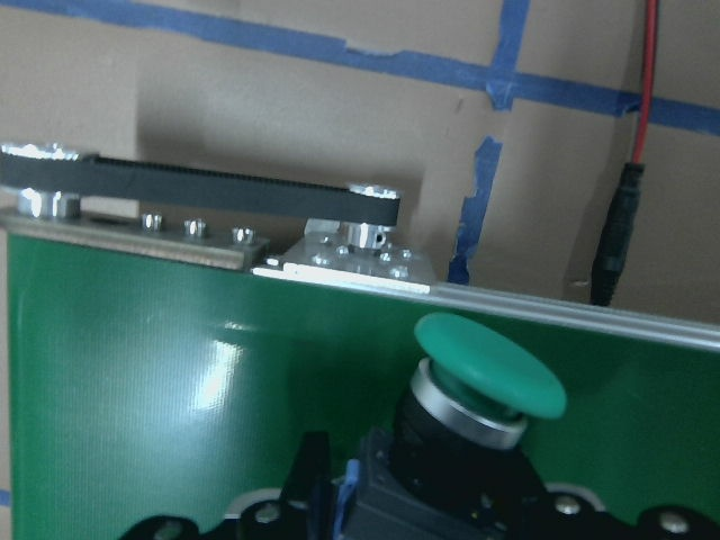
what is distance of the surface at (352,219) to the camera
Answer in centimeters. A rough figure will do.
Around 18cm.
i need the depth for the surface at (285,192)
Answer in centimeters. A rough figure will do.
Around 17cm.
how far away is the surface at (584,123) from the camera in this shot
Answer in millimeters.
Around 208mm.
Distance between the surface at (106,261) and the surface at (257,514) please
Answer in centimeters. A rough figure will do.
Around 9cm.
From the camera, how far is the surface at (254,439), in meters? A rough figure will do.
Around 0.16m.
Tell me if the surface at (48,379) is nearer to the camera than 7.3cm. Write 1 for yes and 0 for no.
0
